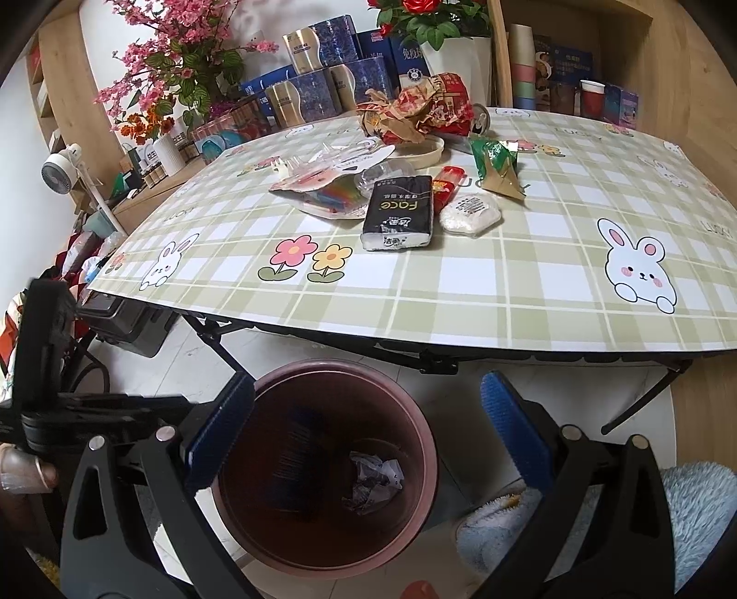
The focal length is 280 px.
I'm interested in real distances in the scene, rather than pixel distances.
Operator: What is the direct line distance between point <382, 167> and point <235, 279>? Roughly is fine.
Robot: ~0.16 m
Operator: What is the direct line distance between point <436, 457> and point <349, 243>? Roughly is fine.
Robot: ~0.21 m
Operator: What is the direct line distance between point <478, 81> and point <268, 251>? Roughly is fine.
Robot: ~0.60 m
Operator: What distance separates point <268, 251> from the camera? Roughly is fine.
Robot: 0.24 m or so.
Operator: For this image, determine the depth of point <341, 194>. Roughly is fine.
Robot: About 0.25 m from the camera.
Operator: I'd like the distance from the camera to point <349, 243>. Roughly is fine.
Robot: Roughly 0.22 m from the viewpoint.
Operator: Please tell me the depth of point <436, 457> as seen from the camera. Roughly is fine.
Robot: That's 0.23 m.
Operator: Estimate the distance from the camera to point <478, 81>. Roughly is fine.
Robot: It's roughly 0.47 m from the lens.
